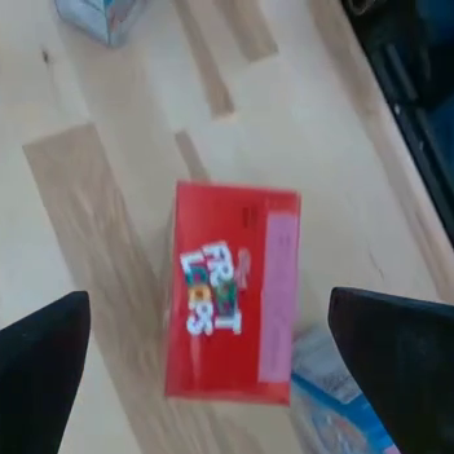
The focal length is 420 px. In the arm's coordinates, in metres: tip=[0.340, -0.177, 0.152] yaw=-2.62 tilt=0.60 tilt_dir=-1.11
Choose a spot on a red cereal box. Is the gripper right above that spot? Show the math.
Red cereal box: at (230, 291)
Spot straight below the gripper: (198, 316)
Gap right in the image ≈ 0.010 m
Gap up in the image ≈ 0.008 m
Image right, in the arm's axes = (cos(yaw), sin(yaw)) = (cos(-2.62), sin(-2.62)) = (-0.867, -0.498)
Image up, in the arm's axes = (-sin(yaw), cos(yaw)) = (0.498, -0.867)
Move = gap right × image right + gap up × image up = 0.010 × (-0.867, -0.498) + 0.008 × (0.498, -0.867) = (-0.005, -0.012) m
Target = tip + move = (0.340, -0.177) + (-0.005, -0.012) = (0.335, -0.189) m
Length of the move = √((-0.005)² + (-0.012)²) = 0.013 m
Lined up (within 0.02 m)? 0.013 < 0.02, so yes
